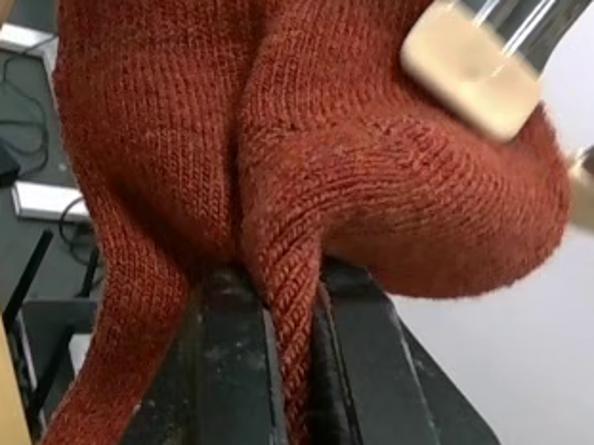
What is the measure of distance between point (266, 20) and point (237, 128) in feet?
0.061

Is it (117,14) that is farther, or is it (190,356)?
(117,14)

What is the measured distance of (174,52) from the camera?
0.346 ft

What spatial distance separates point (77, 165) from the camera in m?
0.109

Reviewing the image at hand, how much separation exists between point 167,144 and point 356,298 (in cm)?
3.7

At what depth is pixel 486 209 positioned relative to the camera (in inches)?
3.74

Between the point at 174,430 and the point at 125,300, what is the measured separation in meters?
0.039

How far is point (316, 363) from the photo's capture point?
0.244 feet

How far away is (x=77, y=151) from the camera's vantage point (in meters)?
0.109

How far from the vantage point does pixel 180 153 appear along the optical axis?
9.9 cm

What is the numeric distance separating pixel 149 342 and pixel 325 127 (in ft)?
0.123

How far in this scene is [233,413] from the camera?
6.6 centimetres

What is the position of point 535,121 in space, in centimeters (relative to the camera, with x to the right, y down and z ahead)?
(3.5, -1.5, 11.2)

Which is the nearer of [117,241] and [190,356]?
[190,356]

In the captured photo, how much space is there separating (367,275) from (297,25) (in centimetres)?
4.1

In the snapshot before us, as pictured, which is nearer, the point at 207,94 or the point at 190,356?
the point at 190,356

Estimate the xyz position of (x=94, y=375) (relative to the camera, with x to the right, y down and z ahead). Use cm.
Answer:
(-2.9, 2.2, 10.5)

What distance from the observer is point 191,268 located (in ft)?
0.322

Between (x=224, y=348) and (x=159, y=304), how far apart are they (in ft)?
0.104

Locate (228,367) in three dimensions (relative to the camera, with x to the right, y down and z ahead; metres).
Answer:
(-0.006, 0.013, 0.069)

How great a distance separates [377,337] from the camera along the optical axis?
7.4 centimetres
